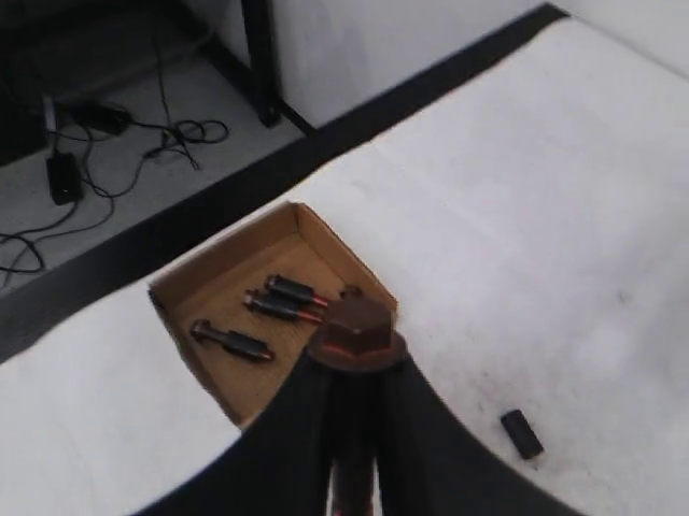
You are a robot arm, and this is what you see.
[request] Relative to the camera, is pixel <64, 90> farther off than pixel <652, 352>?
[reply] Yes.
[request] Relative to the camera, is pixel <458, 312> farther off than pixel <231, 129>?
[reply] No.
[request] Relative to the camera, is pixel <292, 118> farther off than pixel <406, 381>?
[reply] Yes.
